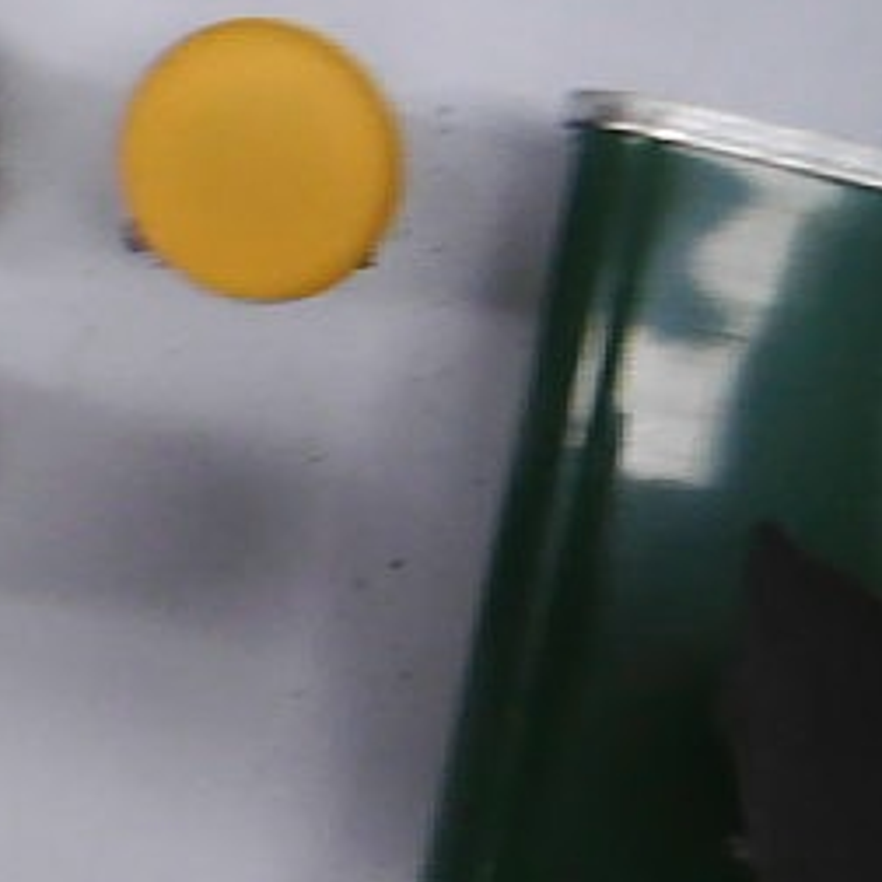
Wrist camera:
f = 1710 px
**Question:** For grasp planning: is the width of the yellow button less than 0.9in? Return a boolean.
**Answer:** False

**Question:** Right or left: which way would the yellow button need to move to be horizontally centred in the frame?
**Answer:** Right

